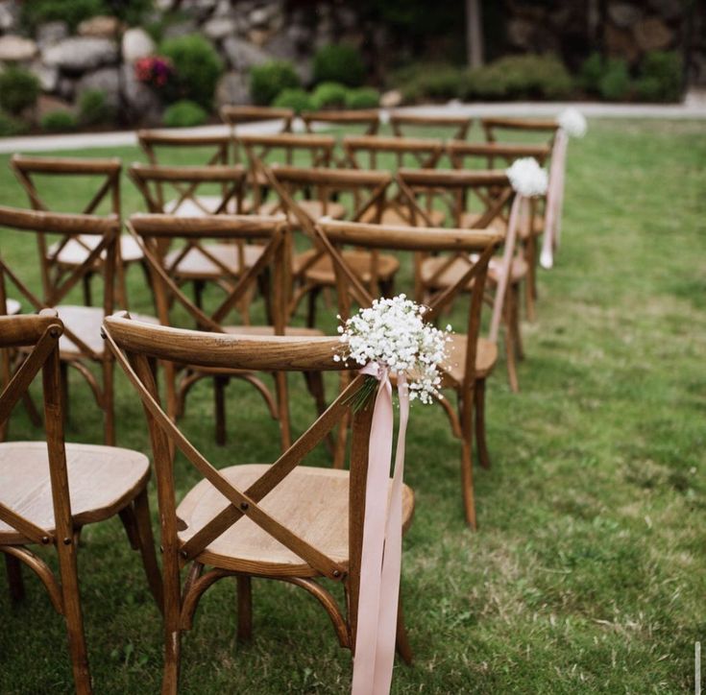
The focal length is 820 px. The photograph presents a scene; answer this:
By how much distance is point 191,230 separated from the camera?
122 inches

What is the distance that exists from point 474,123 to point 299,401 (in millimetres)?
10791

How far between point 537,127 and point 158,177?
325cm

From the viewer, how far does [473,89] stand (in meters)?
17.5

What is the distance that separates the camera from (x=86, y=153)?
37.8 feet

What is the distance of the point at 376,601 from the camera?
1.98 metres

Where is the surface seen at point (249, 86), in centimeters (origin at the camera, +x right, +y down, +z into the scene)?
(-218, -547, 1727)

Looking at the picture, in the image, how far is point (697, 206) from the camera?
8.76 m

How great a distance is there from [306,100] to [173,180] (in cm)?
1166

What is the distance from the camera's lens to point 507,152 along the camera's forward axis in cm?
521

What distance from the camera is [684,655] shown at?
2611mm

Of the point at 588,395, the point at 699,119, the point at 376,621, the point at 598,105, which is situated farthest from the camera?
the point at 598,105

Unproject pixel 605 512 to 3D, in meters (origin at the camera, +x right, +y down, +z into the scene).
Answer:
(1.06, 0.69, 3.44)

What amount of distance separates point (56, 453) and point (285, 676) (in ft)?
3.42

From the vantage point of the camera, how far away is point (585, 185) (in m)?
9.72

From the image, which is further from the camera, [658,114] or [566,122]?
[658,114]

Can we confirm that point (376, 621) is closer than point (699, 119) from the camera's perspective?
Yes

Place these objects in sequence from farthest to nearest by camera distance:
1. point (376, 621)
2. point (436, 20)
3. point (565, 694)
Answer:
1. point (436, 20)
2. point (565, 694)
3. point (376, 621)

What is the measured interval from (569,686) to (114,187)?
3.36m

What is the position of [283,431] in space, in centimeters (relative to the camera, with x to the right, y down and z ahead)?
(-29, 35, 346)

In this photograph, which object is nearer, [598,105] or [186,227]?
[186,227]

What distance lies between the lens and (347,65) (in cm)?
1842

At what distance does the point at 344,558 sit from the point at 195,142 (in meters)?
4.28
